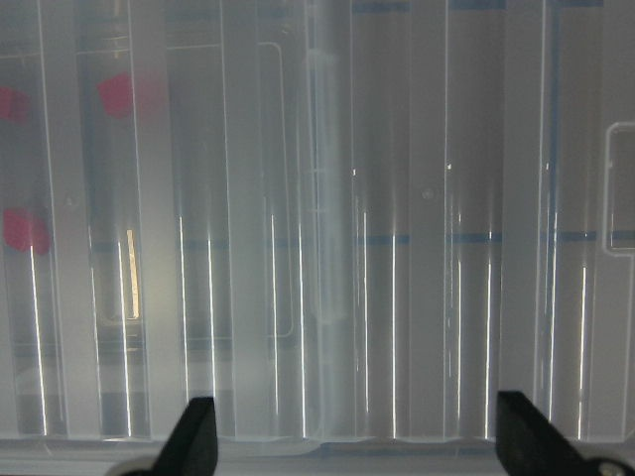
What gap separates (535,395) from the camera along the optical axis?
0.31m

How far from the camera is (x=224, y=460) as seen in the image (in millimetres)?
316

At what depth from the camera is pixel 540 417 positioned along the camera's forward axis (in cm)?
12.5

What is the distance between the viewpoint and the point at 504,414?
138mm
